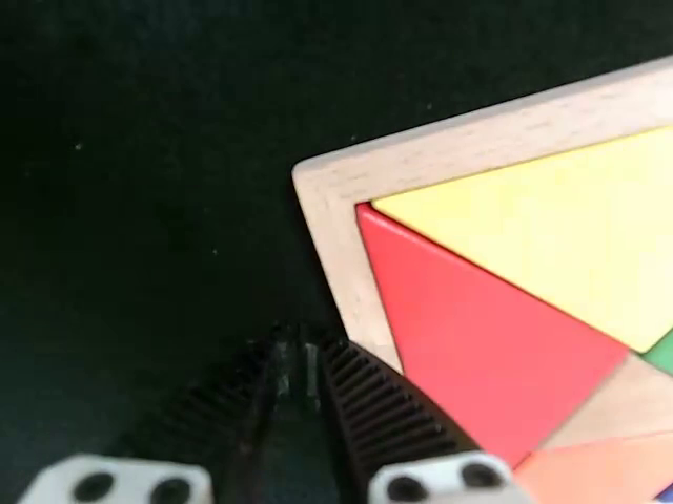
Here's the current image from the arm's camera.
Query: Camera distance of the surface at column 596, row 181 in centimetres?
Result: 9.8 centimeters.
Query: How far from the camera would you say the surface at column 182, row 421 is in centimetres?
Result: 8.7 centimeters.
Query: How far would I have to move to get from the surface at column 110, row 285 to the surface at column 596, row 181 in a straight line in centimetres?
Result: 11.0 centimeters.
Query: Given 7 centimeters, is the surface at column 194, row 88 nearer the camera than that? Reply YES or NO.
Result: NO.
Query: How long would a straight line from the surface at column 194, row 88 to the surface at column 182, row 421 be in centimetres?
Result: 6.3 centimeters.
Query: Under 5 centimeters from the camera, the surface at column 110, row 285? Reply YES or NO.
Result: NO.
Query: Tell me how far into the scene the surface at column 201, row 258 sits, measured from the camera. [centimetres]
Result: 11.1 centimeters.
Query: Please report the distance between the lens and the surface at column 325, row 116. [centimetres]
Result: 9.5 centimeters.
